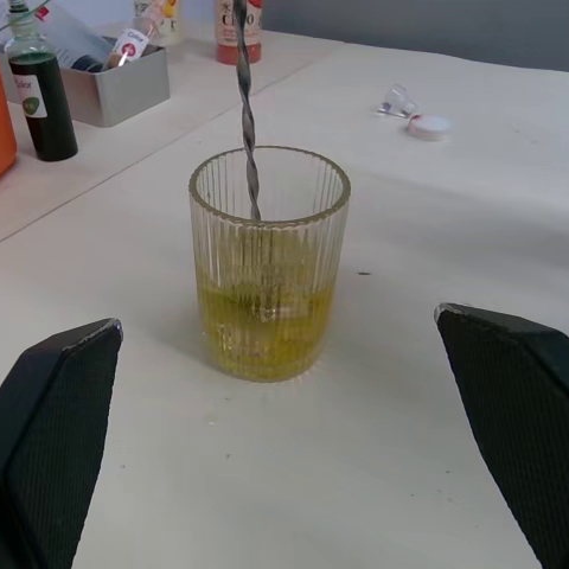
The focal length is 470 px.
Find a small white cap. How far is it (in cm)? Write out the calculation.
Pixel: (428, 127)
Opposite edges: (407, 128), (451, 128)
Size in pixels = 451 - 407 = 44 px
Actual size ≈ 3.9 cm
Distance = focal length × actual size / size in pixels = 470 × 3.9 / 44 = 41.7 cm
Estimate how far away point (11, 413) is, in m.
0.063
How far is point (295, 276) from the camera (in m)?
0.199
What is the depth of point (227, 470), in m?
0.197
